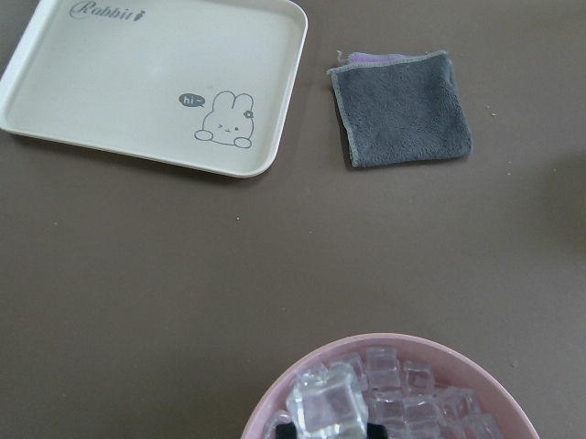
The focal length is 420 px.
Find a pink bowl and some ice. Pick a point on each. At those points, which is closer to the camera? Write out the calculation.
Pink bowl: at (454, 369), depth ≈ 29.3 cm
Ice: at (326, 406), depth ≈ 19.7 cm
Depths: 19.7 < 29.3
Answer: ice
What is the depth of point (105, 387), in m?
0.365
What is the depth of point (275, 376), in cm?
36.7
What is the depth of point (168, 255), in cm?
40.1
